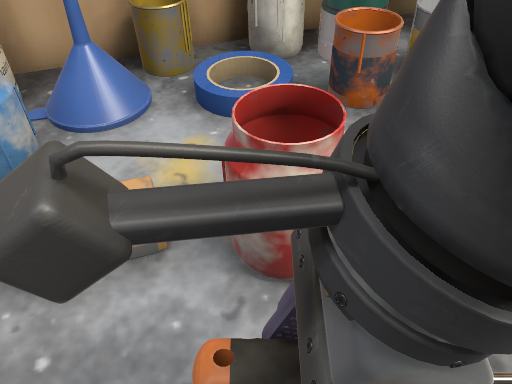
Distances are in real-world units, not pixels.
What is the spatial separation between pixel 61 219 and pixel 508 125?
0.085 meters

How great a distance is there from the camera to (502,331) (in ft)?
0.285

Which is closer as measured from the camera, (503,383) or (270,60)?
(503,383)

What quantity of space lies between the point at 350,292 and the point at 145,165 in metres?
0.330

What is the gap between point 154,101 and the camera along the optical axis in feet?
1.615

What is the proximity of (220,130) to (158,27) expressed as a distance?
0.152 m

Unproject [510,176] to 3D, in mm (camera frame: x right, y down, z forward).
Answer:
(46, -3, 79)

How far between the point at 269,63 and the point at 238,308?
1.032ft

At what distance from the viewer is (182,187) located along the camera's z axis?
10.0 cm

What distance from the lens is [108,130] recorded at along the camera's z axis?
450 millimetres

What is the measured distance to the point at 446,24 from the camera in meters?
0.082

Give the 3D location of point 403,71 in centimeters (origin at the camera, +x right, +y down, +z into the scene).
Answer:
(3.1, -2.5, 9.1)

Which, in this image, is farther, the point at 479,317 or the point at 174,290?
the point at 174,290

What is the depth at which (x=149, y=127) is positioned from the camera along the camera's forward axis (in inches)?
17.83

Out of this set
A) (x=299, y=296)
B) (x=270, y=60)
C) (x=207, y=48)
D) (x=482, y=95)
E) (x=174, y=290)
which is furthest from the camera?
(x=207, y=48)

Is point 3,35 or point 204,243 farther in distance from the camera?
point 3,35

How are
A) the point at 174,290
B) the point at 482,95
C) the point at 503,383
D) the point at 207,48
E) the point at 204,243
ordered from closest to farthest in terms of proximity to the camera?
the point at 482,95
the point at 503,383
the point at 174,290
the point at 204,243
the point at 207,48

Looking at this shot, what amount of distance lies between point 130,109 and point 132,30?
16.4 cm

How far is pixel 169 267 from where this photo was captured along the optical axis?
316 millimetres

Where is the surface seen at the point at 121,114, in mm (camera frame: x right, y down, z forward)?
(-140, -81, 452)

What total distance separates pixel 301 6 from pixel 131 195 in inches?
19.57

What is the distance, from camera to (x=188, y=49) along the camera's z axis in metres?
0.531

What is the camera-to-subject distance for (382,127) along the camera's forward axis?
9.5cm
